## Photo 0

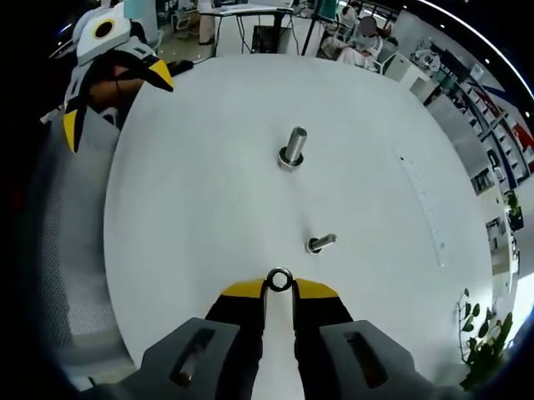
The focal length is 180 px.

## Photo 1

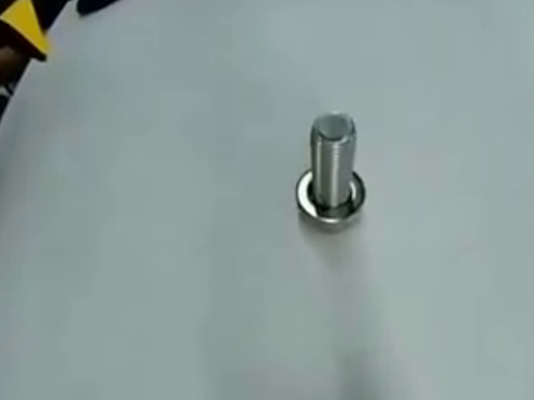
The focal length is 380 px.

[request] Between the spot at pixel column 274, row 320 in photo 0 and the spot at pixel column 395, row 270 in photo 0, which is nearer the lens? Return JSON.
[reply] {"estimate": "spot at pixel column 274, row 320 in photo 0"}
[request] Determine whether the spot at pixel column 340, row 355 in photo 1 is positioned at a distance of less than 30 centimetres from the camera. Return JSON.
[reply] {"estimate": true}
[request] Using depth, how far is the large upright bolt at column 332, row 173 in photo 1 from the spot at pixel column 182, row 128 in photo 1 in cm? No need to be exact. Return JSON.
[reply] {"estimate_cm": 13}
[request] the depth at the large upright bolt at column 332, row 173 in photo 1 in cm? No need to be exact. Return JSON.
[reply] {"estimate_cm": 17}
